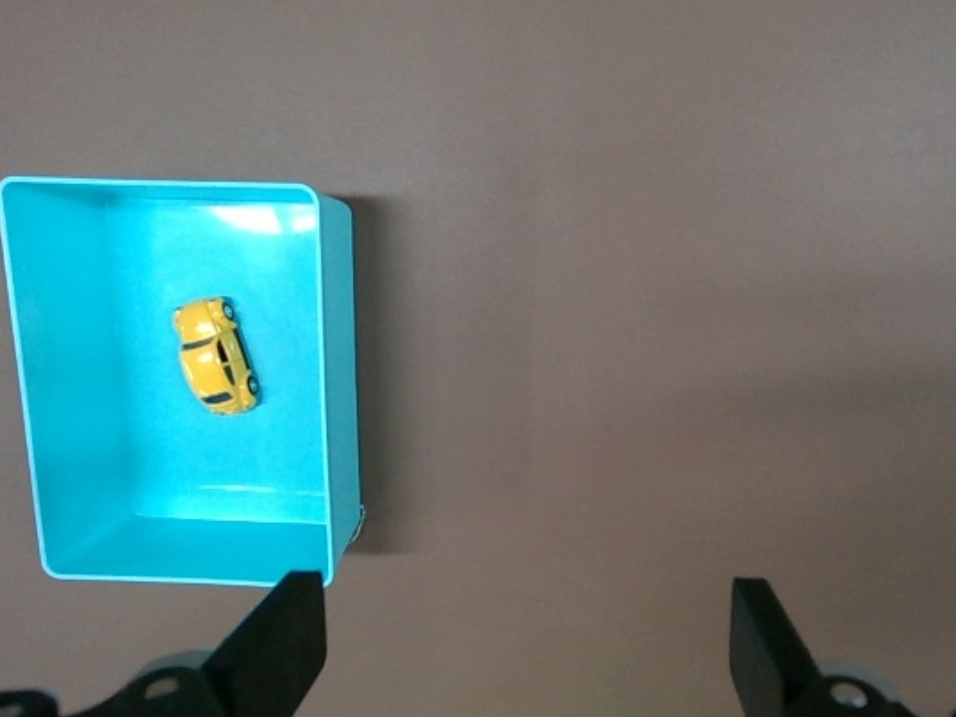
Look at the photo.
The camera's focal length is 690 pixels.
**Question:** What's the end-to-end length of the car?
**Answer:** roughly 10.3 cm

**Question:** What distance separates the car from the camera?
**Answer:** roughly 59.4 cm

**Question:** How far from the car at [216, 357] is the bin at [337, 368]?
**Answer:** roughly 11.8 cm

